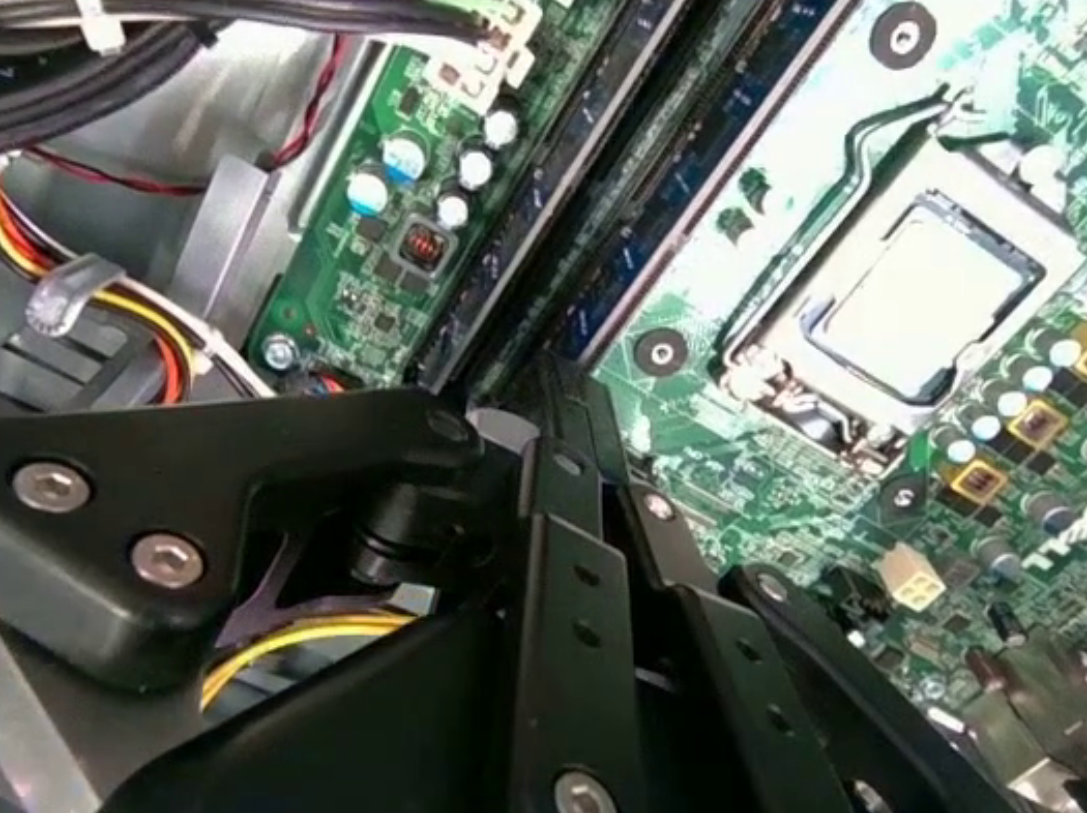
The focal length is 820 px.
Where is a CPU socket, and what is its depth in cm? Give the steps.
Pixel: (903, 298)
Edges: (795, 426), (1000, 175)
Size in the image = √((1000 - 795)² + (426 - 175)²) = 324 px
Actual size ≈ 6.5 cm
Distance = focal length · actual size / size in the image = 820 · 6.5 / 324 = 16.5 cm
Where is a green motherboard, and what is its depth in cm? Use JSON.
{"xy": [967, 418], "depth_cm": 18.8}
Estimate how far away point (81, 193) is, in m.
0.178
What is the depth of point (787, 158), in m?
0.162
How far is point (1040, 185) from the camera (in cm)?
16.2
